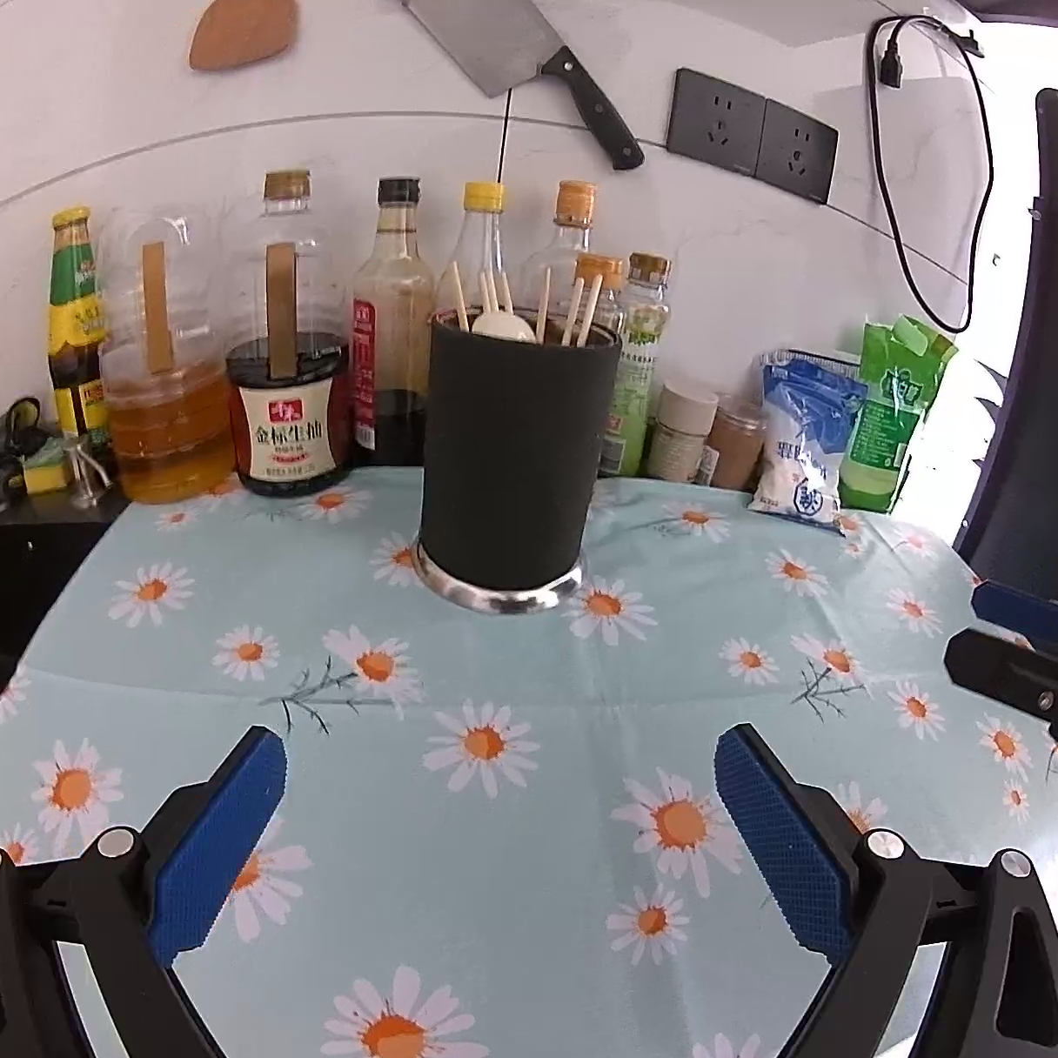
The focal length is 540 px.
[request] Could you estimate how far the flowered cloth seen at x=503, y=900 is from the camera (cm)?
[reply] 19.5 centimetres
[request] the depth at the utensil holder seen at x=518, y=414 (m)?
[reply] 0.259 metres
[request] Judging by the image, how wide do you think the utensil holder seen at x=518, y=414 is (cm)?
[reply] 10.0 centimetres
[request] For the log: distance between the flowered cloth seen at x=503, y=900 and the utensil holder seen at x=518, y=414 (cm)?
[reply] 22.5 centimetres
